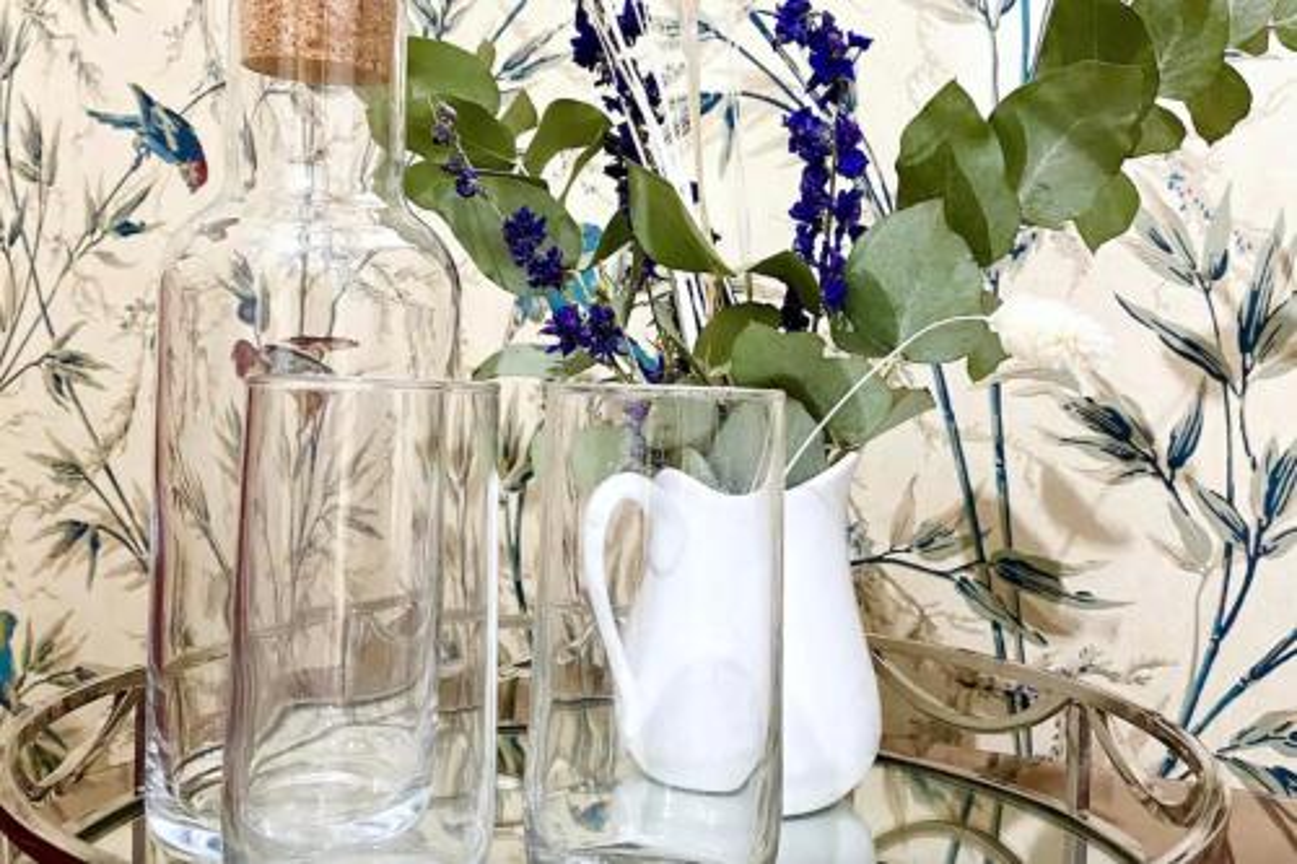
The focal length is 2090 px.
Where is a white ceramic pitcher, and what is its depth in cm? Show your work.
Position in the image: (823, 649)
Edge pixels: (821, 476), (828, 805)
Size in the image = sqrt((828 - 821)**2 + (805 - 476)**2) = 329 px
True size ~ 12.8 cm
Distance = focal length * true size / size in the image = 2090 * 12.8 / 329 = 81.3 cm
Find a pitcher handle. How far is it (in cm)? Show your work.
Position in the image: (597, 579)
Edge pixels: (608, 478), (631, 738)
Size in the image = sqrt((631 - 608)**2 + (738 - 478)**2) = 261 px
True size ~ 9.0 cm
Distance = focal length * true size / size in the image = 2090 * 9.0 / 261 = 72.1 cm
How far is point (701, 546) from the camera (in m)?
0.739
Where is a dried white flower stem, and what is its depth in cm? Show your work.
Position in the image: (875, 374)
Edge pixels: (784, 473), (987, 315)
Size in the image = sqrt((987 - 784)**2 + (473 - 315)**2) = 257 px
True size ~ 10.0 cm
Distance = focal length * true size / size in the image = 2090 * 10.0 / 257 = 81.3 cm
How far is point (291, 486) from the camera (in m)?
0.705
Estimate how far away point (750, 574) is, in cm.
72.6
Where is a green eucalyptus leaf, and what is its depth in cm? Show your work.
Position in the image: (815, 382)
Edge pixels: (735, 341), (893, 421)
Size in the image = sqrt((893 - 735)**2 + (421 - 341)**2) = 177 px
True size ~ 6.9 cm
Distance = focal length * true size / size in the image = 2090 * 6.9 / 177 = 81.5 cm
